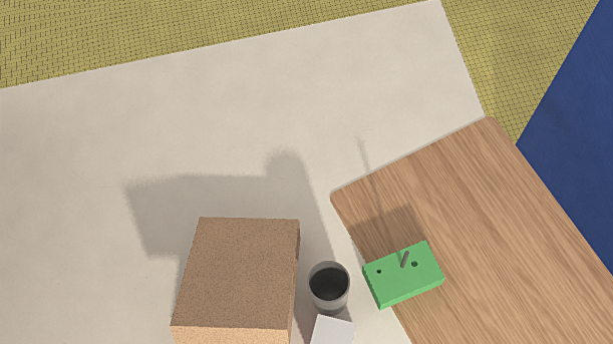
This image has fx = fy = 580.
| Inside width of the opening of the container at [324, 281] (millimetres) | 46 |
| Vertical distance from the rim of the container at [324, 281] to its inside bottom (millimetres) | 83 |
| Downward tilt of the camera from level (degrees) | 64 |
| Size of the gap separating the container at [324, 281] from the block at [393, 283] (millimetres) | 28 |
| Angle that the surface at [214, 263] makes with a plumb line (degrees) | 67 |
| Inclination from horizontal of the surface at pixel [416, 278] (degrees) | 0 |
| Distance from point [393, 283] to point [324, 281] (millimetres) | 90 |
